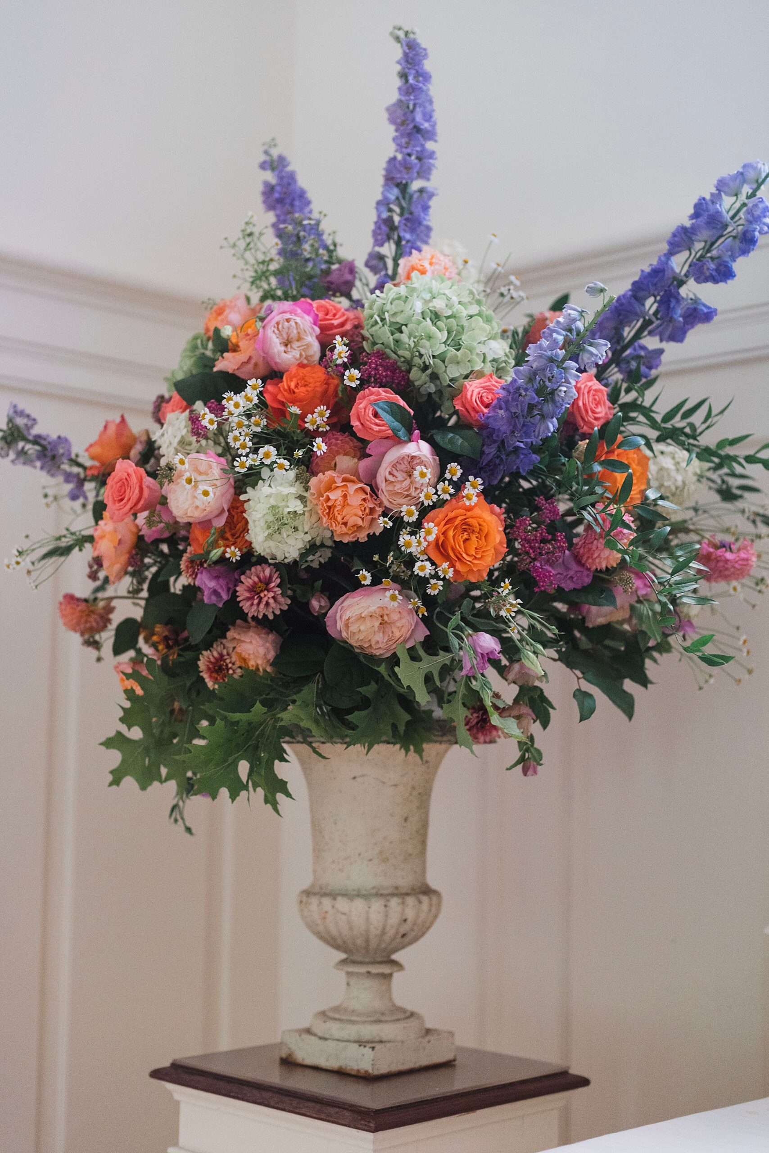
1. Tell me the distance between the square stone base at pixel (368, 1052) and the lavender delphinium flower at pixel (405, 165).
[1] 0.8 metres
[2] 0.5 metres
[3] 1.4 metres
1
2. What's the biggest dimension of the stone urn vase at pixel (368, 903)?
[1] 0.2 metres
[2] 0.4 metres
[3] 0.3 metres
3
3. If I'm looking through this camera, how far away is the lavender delphinium flower at pixel (405, 165)?
[1] 1.7 metres
[2] 2.6 metres
1
